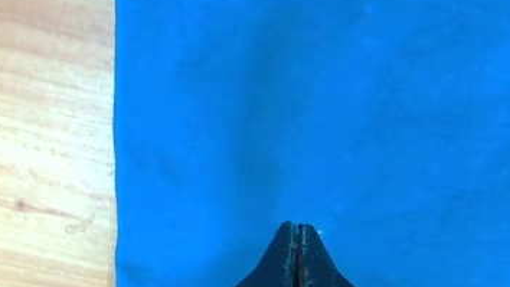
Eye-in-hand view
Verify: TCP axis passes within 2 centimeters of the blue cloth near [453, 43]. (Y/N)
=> N
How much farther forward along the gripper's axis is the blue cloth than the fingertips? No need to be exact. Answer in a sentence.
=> Along the tool axis, the blue cloth sits beyond the tool tip by 5 centimeters.
